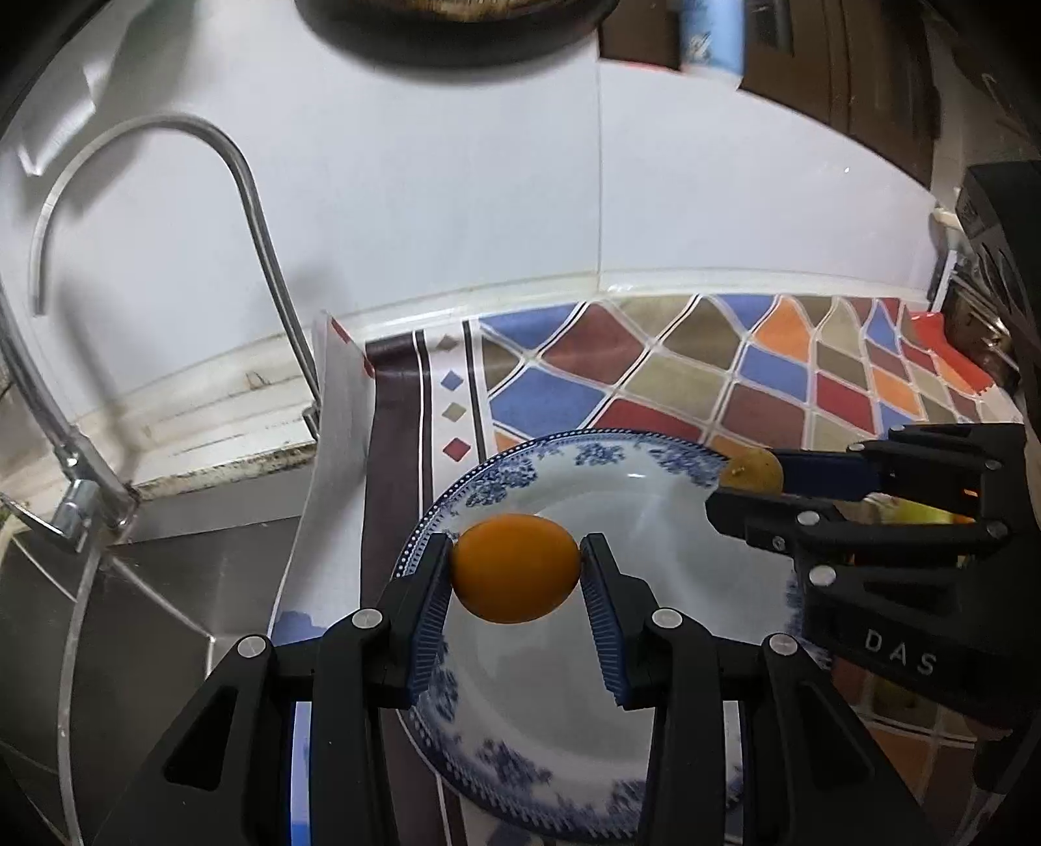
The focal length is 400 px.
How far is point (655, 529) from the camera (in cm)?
19.8
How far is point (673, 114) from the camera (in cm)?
21.9
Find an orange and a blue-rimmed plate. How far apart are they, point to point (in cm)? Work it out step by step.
Orange: at (514, 565), depth ~ 10.0 cm
Blue-rimmed plate: at (518, 721), depth ~ 13.3 cm
Offset in the image plane ~ 8.1 cm
Depth offset = 13.3 - 10.0 = 3.3 cm
Straight-line distance = sqrt(offset in the image plane**2 + depth offset**2) = sqrt(8.1**2 + 3.3**2) = 8.7 cm
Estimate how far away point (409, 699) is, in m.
0.064
